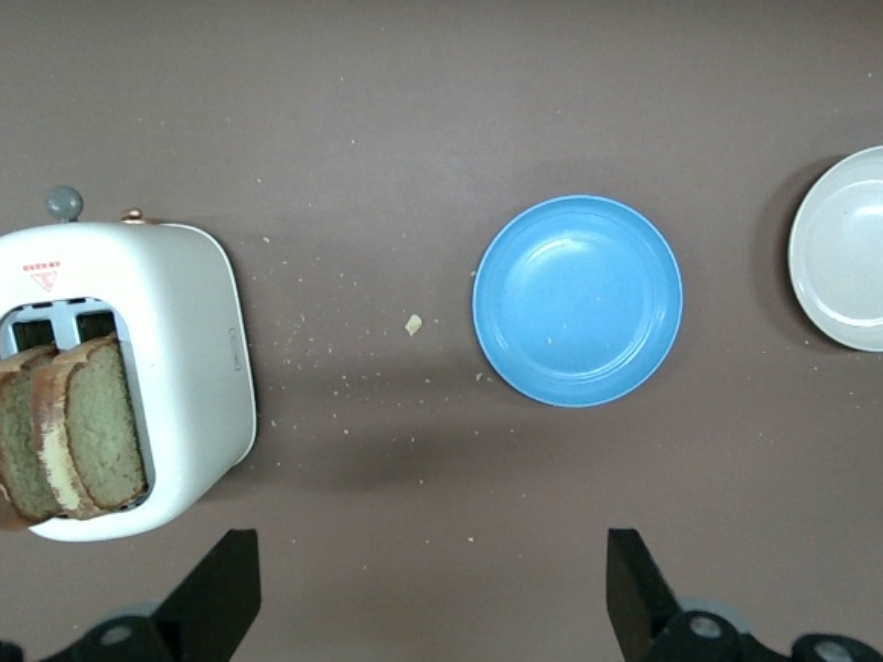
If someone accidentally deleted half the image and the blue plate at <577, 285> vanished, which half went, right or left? Right.
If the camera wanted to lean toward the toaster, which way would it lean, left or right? Left.
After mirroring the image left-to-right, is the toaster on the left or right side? Right.
